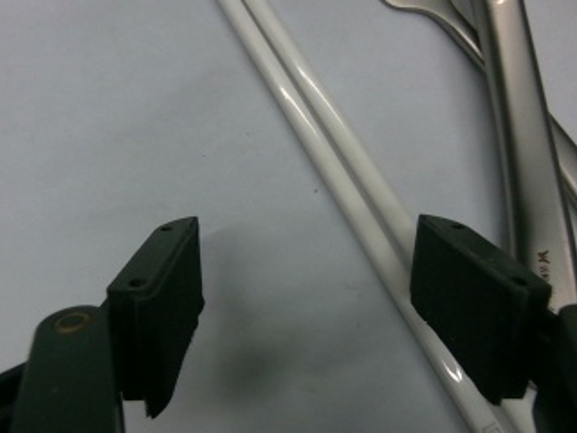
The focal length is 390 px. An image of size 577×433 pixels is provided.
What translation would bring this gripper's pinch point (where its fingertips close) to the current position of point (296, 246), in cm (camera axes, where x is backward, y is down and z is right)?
(-0.1, 0.1, -0.3)

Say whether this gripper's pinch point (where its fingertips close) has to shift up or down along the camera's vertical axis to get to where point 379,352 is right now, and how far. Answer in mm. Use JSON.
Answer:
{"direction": "down", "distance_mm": 32}

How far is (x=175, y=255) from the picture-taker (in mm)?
75

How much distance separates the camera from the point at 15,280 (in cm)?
11.4

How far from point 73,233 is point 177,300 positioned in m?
0.06

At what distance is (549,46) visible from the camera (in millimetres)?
115

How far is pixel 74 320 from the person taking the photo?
0.196 feet

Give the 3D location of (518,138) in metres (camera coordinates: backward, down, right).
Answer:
(-0.106, -0.021, 0.061)

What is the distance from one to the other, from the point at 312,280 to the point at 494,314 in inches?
2.12

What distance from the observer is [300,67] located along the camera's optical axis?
115 millimetres

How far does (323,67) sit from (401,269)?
63 mm

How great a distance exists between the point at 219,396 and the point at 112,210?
63 mm

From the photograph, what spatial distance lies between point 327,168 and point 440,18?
0.05 meters

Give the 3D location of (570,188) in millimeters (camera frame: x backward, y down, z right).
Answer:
(-113, -8, 80)

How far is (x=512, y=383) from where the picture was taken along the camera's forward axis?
0.07 metres

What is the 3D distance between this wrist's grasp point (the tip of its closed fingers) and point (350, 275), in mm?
15

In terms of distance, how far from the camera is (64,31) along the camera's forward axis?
0.377 feet

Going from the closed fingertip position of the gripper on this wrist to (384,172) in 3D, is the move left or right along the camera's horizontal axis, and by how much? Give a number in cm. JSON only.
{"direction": "right", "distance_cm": 2.2}

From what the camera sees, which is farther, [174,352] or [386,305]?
[386,305]

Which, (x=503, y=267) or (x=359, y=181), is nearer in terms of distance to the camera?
(x=503, y=267)

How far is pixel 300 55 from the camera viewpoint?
11.5 centimetres

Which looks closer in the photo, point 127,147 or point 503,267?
point 503,267

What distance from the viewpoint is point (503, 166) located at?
0.11 m

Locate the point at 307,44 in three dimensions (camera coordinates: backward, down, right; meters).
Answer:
(-0.115, -0.051, 0.005)

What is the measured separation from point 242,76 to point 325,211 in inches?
1.84
